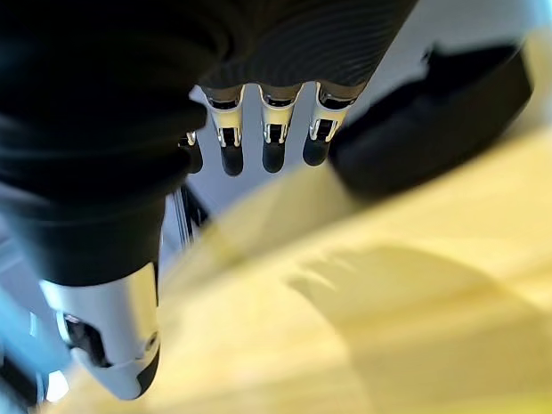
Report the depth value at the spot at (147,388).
It's about 8.5 cm away.
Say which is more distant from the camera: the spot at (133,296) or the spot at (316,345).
The spot at (316,345), by depth.
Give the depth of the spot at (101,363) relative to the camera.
Roughly 7.4 cm from the viewpoint.
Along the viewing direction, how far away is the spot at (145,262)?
It's roughly 6.7 cm from the lens.
